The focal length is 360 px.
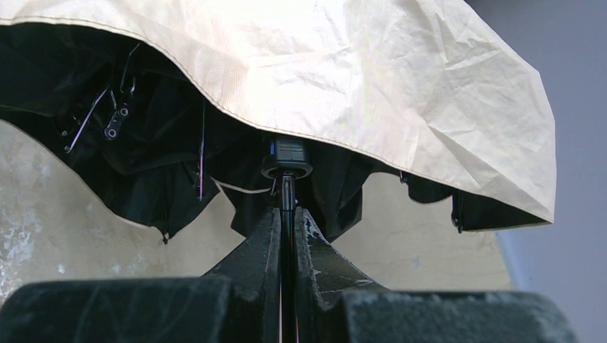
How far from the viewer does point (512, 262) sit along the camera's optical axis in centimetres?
63.1

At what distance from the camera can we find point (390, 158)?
17.9 cm

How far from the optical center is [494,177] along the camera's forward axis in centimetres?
21.8

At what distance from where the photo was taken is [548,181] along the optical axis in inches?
9.05

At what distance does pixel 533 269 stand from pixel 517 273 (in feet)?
0.081

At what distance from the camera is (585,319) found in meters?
0.561

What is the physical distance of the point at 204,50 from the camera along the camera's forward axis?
0.125 metres

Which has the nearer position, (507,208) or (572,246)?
(507,208)

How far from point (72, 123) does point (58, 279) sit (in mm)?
279

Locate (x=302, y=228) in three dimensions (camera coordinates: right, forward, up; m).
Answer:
(0.000, 0.119, -0.019)

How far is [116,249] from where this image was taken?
0.403m

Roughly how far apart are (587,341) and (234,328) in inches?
28.90

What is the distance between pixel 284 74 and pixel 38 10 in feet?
0.270

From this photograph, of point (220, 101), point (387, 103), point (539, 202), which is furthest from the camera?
point (539, 202)

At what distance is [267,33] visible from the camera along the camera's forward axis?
0.145m

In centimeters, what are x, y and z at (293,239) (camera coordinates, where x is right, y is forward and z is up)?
(-0.3, 11.2, -2.1)

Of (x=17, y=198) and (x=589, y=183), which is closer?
(x=17, y=198)

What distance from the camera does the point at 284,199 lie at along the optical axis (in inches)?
5.31

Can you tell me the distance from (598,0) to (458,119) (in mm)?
435

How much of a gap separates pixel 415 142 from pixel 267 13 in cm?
10.2

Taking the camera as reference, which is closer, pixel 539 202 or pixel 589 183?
pixel 539 202

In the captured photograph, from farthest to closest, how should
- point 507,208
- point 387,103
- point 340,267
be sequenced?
point 507,208 → point 387,103 → point 340,267

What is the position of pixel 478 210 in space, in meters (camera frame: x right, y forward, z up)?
(0.123, 0.257, -0.028)
